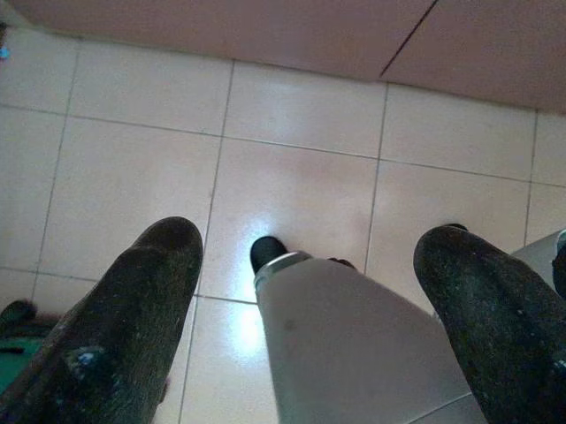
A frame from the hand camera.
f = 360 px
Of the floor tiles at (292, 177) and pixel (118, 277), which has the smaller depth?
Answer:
pixel (118, 277)
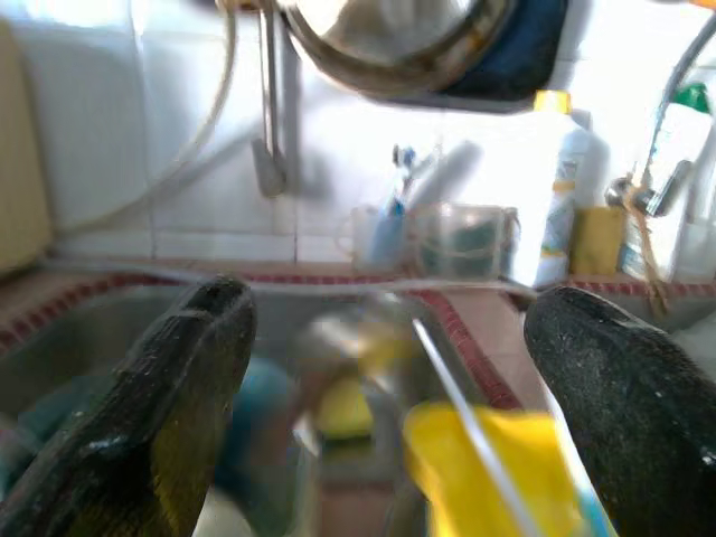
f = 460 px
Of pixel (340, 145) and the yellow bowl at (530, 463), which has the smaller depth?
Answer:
yellow bowl at (530, 463)
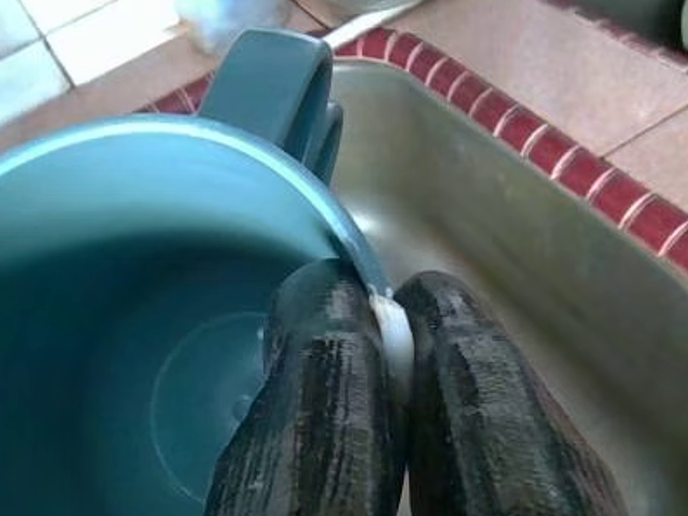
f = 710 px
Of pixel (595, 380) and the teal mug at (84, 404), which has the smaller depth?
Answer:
teal mug at (84, 404)
